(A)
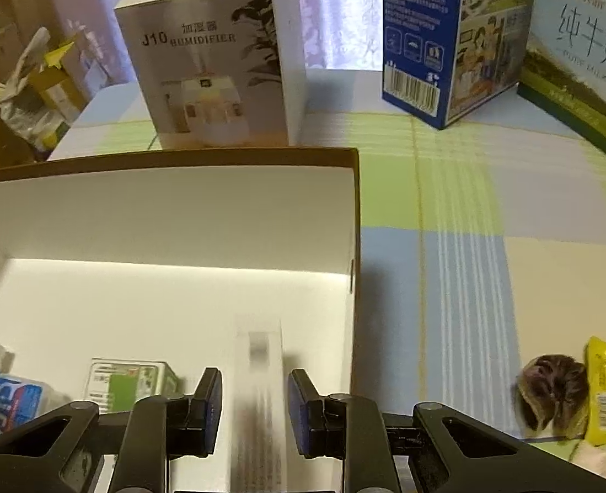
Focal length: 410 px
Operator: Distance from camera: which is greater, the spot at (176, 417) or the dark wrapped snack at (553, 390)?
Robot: The dark wrapped snack at (553, 390).
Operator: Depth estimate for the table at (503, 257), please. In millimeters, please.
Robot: 317 millimetres.
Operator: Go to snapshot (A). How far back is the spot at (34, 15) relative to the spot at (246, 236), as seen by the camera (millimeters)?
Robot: 881 millimetres.
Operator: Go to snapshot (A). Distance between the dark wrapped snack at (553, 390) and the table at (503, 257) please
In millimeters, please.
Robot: 130 millimetres.
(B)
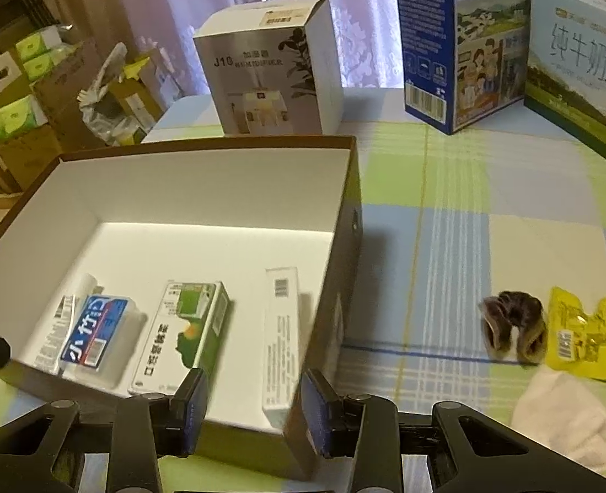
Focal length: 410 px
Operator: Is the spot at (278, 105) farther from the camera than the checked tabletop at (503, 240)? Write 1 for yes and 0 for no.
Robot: 1
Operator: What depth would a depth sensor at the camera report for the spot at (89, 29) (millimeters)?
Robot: 1461 millimetres.
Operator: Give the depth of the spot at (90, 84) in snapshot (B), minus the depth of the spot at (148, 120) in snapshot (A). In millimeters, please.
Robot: 663 millimetres.
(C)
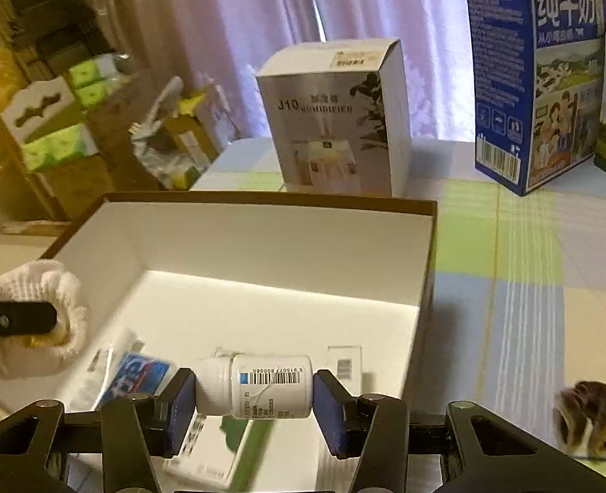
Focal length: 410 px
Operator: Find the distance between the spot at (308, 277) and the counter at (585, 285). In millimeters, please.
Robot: 286 millimetres.
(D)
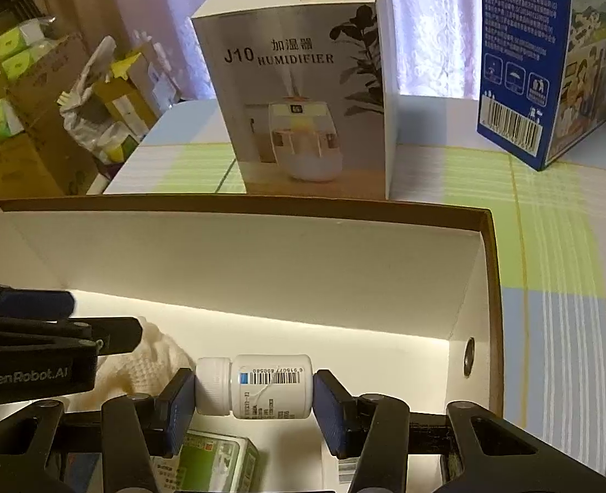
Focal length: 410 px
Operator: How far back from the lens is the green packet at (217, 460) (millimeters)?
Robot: 197 millimetres.
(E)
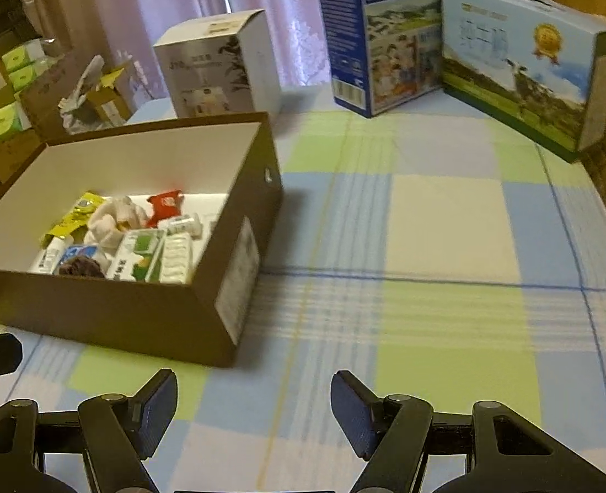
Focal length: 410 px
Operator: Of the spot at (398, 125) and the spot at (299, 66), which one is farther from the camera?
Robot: The spot at (299, 66).
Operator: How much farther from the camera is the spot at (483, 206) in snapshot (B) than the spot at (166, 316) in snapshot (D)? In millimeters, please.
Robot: 120 millimetres.
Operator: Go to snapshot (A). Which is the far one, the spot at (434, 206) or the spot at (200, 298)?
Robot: The spot at (434, 206).
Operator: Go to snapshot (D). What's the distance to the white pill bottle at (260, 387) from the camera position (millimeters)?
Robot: 127 millimetres.
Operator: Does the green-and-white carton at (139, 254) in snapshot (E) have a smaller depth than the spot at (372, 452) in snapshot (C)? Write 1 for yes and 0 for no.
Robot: 0
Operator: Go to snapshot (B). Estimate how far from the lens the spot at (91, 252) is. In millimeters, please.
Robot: 458 millimetres.
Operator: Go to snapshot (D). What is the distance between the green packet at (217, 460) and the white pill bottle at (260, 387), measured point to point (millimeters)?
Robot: 104 millimetres.
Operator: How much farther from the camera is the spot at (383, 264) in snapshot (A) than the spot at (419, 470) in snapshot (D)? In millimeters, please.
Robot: 118 millimetres.
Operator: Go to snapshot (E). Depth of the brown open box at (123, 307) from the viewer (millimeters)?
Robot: 306 millimetres.
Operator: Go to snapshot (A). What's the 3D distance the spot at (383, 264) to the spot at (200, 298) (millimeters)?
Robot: 143 millimetres.
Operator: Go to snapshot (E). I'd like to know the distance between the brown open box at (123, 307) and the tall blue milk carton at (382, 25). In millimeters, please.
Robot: 513 millimetres.
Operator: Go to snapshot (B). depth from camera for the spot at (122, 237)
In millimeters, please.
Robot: 467 millimetres.
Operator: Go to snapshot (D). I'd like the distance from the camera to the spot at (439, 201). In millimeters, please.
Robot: 354 millimetres.
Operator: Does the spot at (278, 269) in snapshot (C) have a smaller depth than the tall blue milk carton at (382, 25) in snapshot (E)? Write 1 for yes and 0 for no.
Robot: 1
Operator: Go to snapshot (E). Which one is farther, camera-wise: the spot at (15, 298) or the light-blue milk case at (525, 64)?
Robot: The light-blue milk case at (525, 64).
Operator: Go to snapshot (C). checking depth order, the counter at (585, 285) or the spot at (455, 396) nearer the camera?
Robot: The spot at (455, 396).
